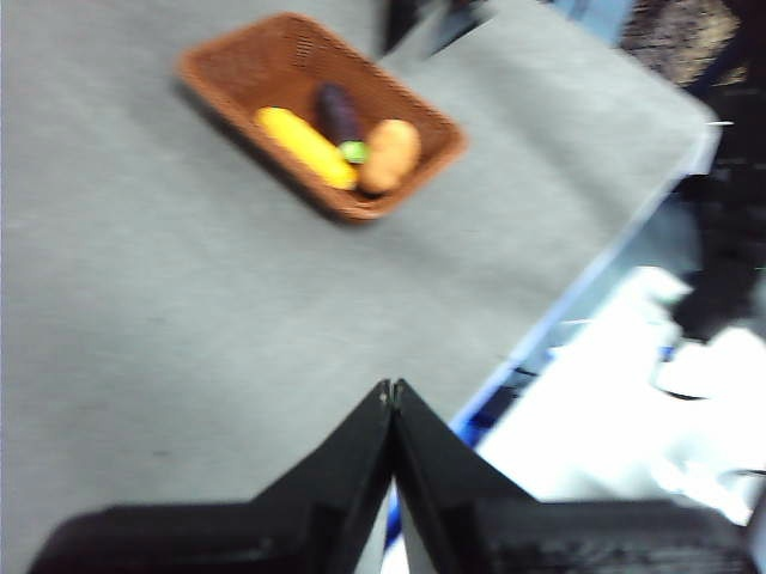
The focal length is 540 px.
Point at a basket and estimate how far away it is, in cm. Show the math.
Position in the image: (275, 60)
Endpoints: (228, 33), (418, 188)
Size in pixels = sqrt((418 - 228)**2 + (188 - 33)**2) = 245 px
True size ~ 27.8 cm
Distance from the camera = focal length * true size / size in pixels = 540 * 27.8 / 245 = 61.3 cm
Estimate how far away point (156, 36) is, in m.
0.694
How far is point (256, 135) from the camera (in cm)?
56.8
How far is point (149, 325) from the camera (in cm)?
48.7
